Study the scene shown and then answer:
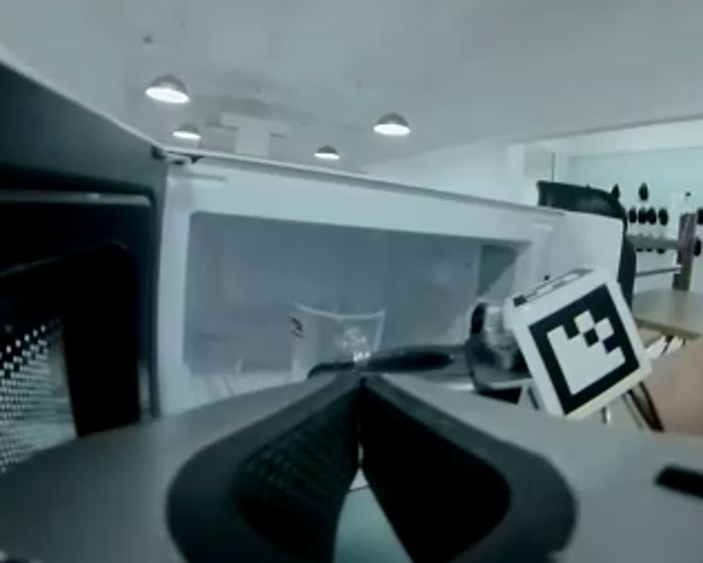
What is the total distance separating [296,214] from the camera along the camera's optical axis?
19.2 cm

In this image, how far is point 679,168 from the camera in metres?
3.309

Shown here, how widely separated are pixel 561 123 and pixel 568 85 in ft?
1.500

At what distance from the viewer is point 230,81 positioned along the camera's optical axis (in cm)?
519.5

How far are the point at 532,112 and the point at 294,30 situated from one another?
3377 millimetres

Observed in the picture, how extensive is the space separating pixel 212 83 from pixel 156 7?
7.475ft

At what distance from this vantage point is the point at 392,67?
14.711 ft

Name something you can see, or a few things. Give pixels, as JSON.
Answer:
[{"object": "cup", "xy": [337, 334]}]

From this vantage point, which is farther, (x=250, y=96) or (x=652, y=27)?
(x=250, y=96)

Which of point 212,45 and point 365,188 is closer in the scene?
point 365,188

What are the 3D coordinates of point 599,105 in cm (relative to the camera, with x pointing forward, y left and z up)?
(272.7, -268.5, 176.9)

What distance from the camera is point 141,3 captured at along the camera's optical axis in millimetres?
2870

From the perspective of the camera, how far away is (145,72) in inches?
182.50

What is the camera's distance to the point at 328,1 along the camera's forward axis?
3.083 m

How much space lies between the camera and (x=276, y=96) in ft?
18.924

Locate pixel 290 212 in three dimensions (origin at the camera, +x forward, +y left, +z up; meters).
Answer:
(0.190, 0.036, 0.039)

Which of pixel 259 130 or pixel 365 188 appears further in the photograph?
pixel 259 130

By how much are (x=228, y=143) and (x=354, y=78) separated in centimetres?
332.2
